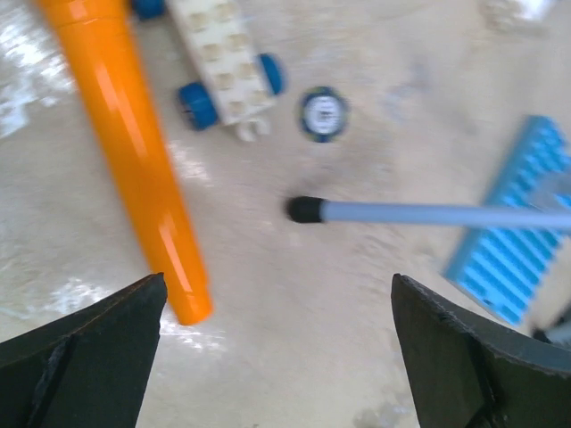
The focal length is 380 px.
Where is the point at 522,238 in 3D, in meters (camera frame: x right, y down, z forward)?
(0.246, 0.026, 0.387)

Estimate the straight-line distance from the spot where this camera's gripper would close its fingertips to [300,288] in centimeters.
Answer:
15.5

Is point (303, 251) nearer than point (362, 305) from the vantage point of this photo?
Yes

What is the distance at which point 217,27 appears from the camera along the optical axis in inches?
8.13

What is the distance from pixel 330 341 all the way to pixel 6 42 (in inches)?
11.51

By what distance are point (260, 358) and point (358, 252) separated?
115 millimetres

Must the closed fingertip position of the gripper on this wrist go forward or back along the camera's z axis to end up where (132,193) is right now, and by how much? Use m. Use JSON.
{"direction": "forward", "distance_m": 0.057}

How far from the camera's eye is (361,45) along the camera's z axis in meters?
0.281

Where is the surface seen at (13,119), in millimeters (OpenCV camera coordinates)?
(-139, -49, 200)

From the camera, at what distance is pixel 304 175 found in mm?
281

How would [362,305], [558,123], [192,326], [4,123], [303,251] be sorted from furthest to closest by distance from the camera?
[558,123], [362,305], [303,251], [192,326], [4,123]

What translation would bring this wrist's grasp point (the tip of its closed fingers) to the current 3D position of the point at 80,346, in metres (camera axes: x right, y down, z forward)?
(-0.044, 0.005, -0.060)

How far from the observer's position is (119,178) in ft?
0.668

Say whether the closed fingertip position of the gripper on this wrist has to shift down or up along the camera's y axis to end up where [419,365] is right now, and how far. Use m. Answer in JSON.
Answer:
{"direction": "down", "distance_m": 0.020}

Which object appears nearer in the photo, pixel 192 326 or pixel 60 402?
pixel 60 402

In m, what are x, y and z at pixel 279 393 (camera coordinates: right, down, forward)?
(-0.005, 0.146, 0.310)

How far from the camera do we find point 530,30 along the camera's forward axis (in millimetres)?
362

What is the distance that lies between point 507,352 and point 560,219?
0.187 meters

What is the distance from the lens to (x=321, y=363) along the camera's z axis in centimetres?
32.3

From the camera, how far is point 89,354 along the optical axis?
0.092m

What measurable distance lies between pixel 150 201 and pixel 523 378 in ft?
0.614

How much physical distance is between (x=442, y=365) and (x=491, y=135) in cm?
33.4

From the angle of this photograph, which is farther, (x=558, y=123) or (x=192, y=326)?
(x=558, y=123)

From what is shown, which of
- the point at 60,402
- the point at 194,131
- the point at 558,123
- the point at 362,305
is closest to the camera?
the point at 60,402

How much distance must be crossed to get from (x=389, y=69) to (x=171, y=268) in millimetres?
219

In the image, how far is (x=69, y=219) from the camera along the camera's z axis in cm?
21.9

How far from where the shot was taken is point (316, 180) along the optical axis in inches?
11.27
